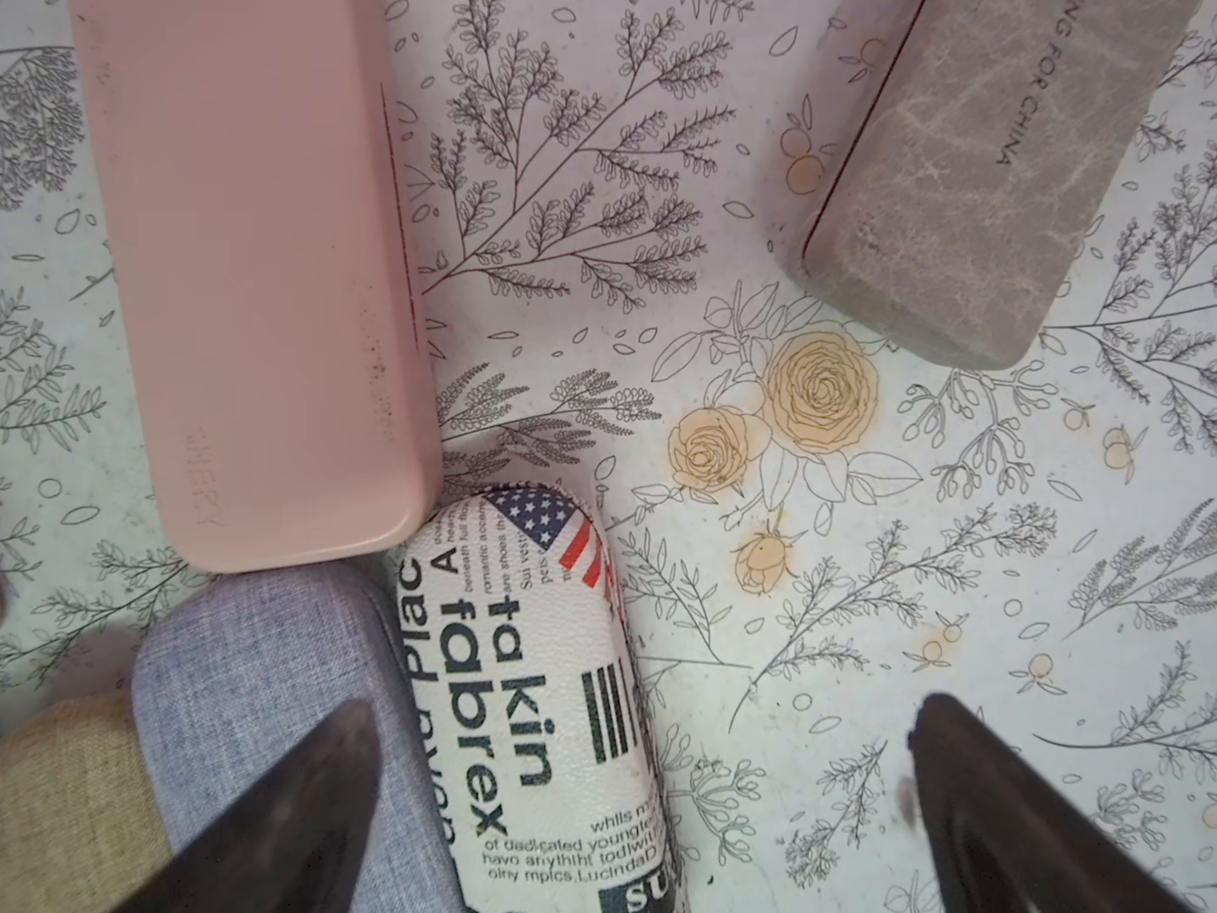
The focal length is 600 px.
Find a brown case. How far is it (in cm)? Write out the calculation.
Location: (1029, 120)
Opposite edges: (910, 25), (1133, 135)
Size in pixels = sqrt((1133 - 910)^2 + (135 - 25)^2) = 249 px
Real size ≈ 6.4 cm
Depth = focal length * real size / size in pixels = 600 * 6.4 / 249 = 15.4 cm
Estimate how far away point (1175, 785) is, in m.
0.202
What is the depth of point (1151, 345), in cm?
19.3
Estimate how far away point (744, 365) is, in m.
0.189
